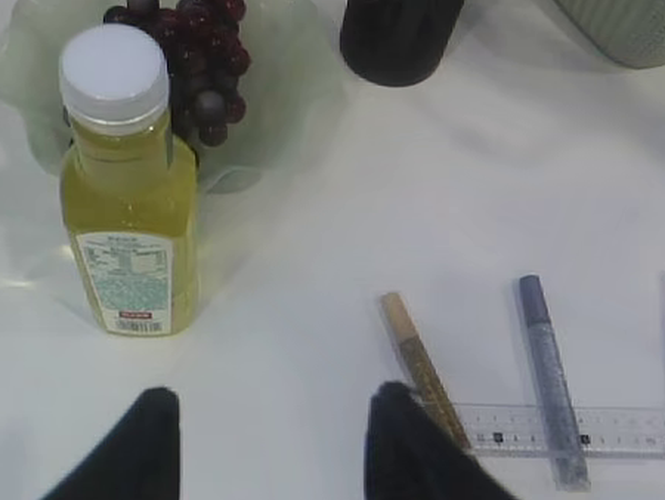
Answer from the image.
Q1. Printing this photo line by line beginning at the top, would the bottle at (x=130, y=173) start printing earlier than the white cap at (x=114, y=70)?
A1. no

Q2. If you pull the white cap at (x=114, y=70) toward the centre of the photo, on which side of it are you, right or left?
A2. right

